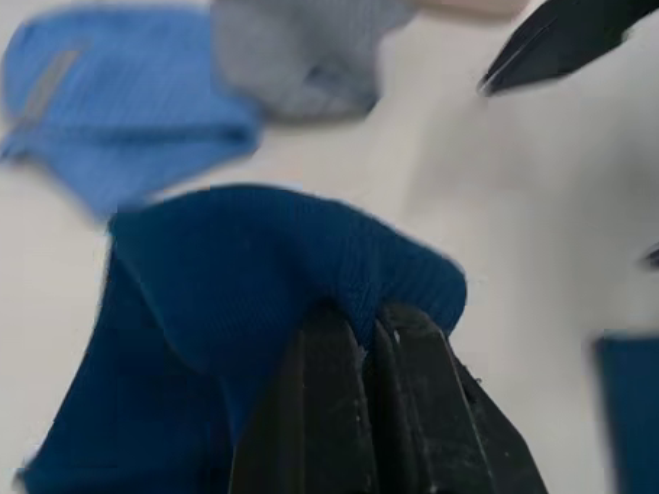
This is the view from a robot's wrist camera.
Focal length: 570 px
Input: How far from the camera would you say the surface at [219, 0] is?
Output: It's roughly 27 cm from the lens.
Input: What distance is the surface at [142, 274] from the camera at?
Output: About 10 cm.
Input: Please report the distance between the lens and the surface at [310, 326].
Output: 8 cm or so.
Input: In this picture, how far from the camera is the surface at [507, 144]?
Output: The camera is 26 cm from the surface at [507, 144].
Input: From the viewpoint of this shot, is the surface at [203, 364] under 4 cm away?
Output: No
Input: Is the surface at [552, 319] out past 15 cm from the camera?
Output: Yes
